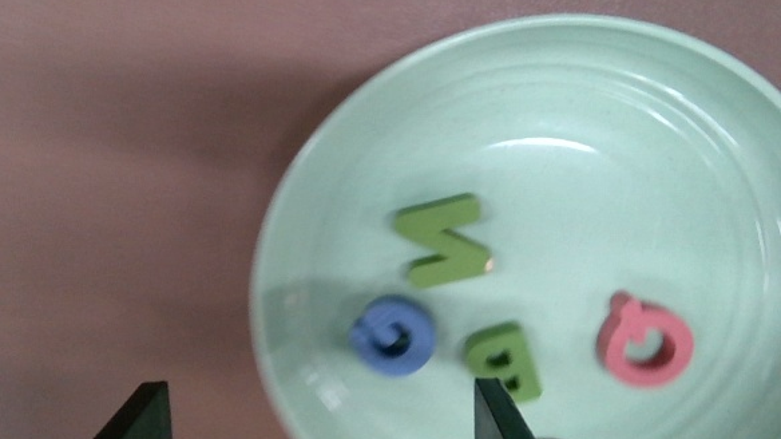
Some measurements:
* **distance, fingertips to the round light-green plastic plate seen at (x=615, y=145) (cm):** 12.9
